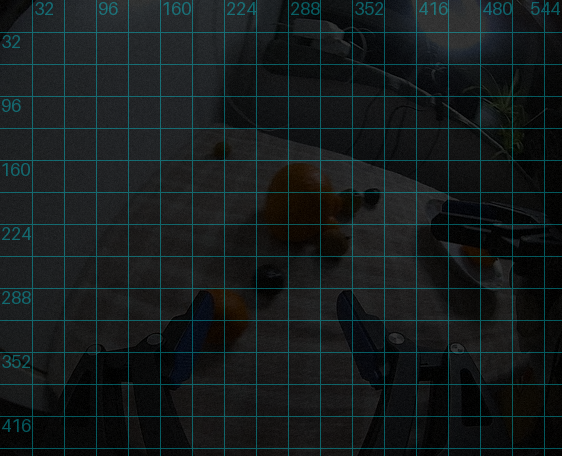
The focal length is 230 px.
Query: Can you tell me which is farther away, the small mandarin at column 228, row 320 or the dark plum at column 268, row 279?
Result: dark plum
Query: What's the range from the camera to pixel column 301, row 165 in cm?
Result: 19.8
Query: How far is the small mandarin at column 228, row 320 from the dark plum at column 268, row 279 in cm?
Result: 4.8
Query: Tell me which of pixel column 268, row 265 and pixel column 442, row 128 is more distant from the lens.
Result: pixel column 442, row 128
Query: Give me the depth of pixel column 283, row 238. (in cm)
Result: 20.2
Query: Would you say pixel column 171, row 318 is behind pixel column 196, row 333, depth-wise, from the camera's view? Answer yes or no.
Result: Yes.
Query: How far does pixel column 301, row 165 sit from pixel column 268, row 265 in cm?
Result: 9.5
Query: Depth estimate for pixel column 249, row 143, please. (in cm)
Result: 35.9
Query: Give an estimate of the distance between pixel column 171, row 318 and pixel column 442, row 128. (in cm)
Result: 67.2
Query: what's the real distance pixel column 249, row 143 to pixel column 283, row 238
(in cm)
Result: 22.6
